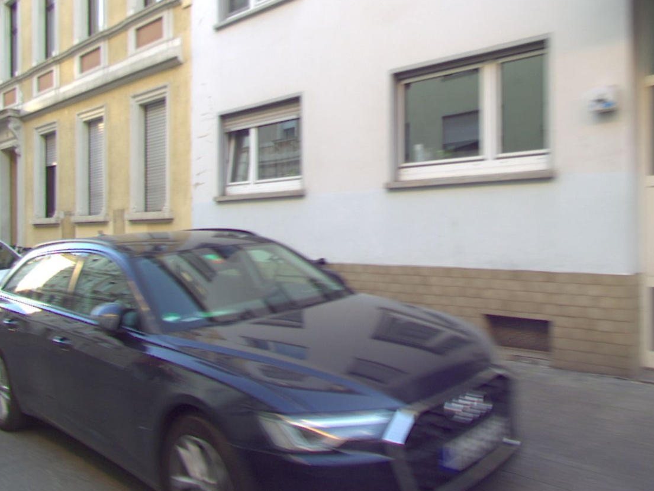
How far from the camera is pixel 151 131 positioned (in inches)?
447

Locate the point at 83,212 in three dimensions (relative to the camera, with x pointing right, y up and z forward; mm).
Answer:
(-5246, 701, 13240)

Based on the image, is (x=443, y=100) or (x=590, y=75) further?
(x=443, y=100)

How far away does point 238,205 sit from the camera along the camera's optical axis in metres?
9.15

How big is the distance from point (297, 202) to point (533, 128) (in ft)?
17.8

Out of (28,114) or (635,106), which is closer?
(635,106)

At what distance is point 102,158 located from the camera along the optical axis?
1291 centimetres

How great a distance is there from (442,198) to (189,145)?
528 cm

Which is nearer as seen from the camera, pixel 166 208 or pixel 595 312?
pixel 595 312

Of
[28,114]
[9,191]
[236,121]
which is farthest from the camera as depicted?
[9,191]

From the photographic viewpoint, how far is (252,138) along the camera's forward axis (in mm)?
10278

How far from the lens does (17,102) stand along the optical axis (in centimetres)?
1593

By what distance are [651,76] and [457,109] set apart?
4.90 m

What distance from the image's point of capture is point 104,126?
40.6 ft

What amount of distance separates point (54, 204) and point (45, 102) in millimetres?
2461

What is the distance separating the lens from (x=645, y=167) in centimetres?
511

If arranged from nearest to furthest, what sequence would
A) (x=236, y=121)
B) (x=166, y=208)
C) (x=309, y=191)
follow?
(x=309, y=191) → (x=236, y=121) → (x=166, y=208)

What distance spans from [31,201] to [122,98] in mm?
5170

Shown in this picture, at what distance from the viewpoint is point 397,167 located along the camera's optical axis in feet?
22.8

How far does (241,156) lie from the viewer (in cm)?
972

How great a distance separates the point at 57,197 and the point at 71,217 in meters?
2.16

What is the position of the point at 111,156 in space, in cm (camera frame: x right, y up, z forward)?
(-428, 174, 1213)

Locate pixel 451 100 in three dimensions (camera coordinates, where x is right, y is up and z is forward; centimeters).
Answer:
(211, 237, 975)
